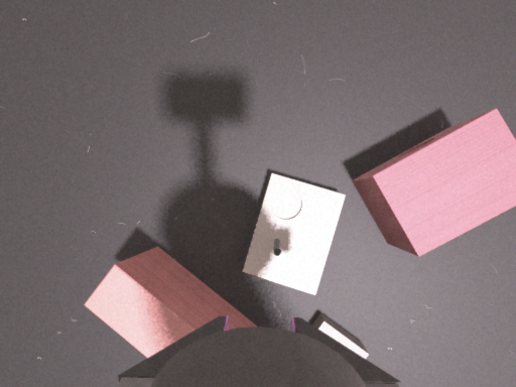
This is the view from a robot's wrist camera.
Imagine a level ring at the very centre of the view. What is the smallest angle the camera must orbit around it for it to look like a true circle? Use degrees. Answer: 4 degrees.
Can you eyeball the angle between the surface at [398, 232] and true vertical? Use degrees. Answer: 0 degrees.
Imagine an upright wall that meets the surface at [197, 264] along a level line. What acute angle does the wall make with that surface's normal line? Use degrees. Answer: 0 degrees.
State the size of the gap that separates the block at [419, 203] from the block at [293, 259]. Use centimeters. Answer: 1.5 centimeters.
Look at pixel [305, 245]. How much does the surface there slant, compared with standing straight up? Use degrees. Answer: 90 degrees.
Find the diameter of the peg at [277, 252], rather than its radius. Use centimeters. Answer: 0.5 centimeters.
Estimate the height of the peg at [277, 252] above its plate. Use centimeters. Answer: 4.8 centimeters.
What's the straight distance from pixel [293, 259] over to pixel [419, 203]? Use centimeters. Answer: 10.1 centimeters.
